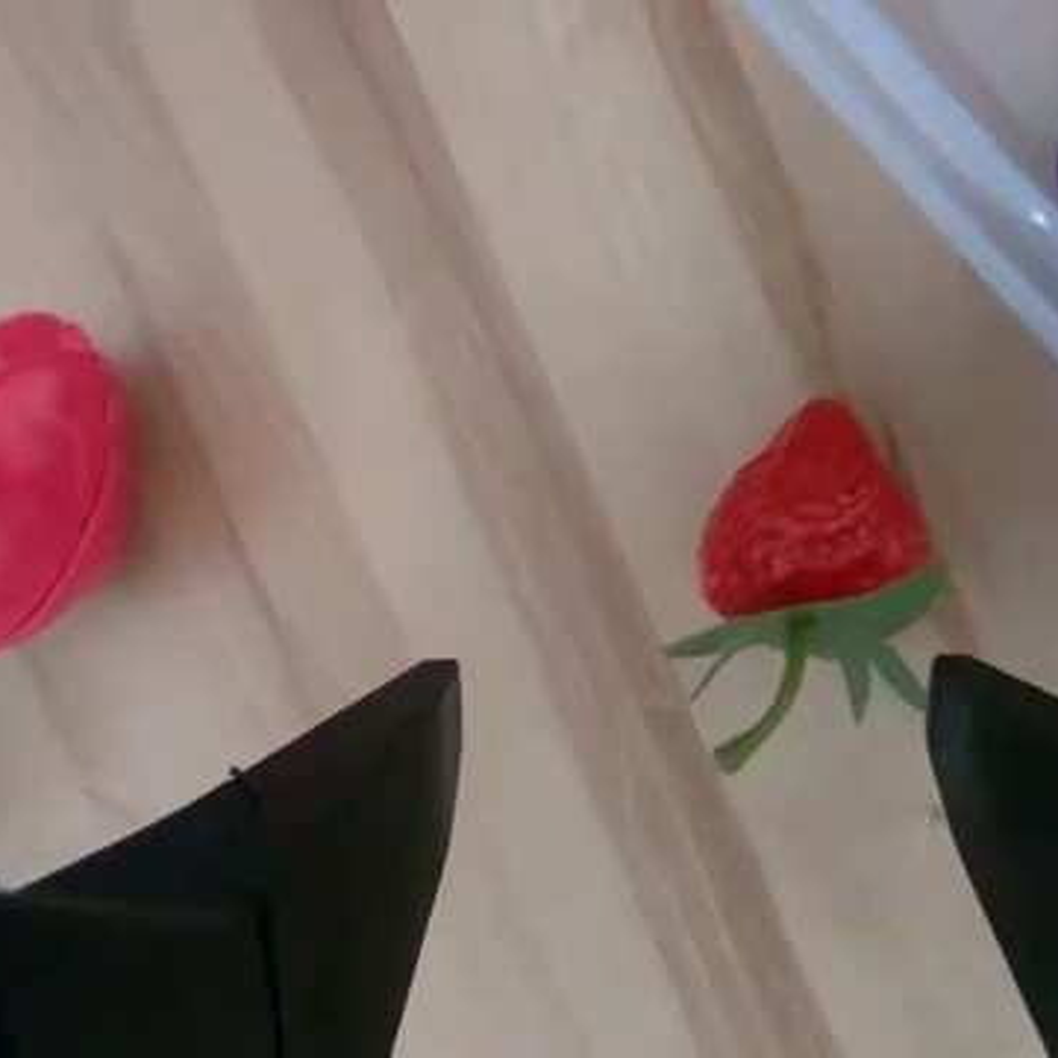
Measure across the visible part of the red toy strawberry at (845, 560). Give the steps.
Real size ~ 3.0 cm
Edges: (711, 607), (931, 531)
Apparent size = sqrt((931 - 711)**2 + (607 - 531)**2) = 233 px
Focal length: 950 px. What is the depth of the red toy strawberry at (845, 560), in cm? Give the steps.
Depth = focal length * real size / apparent size = 950 * 3.0 / 233 = 12.2 cm
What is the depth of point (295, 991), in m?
0.063
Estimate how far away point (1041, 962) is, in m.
0.083
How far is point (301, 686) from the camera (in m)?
0.185
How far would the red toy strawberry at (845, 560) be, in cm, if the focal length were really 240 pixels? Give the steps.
Depth = focal length * real size / apparent size = 240 * 3.0 / 233 = 3.1 cm
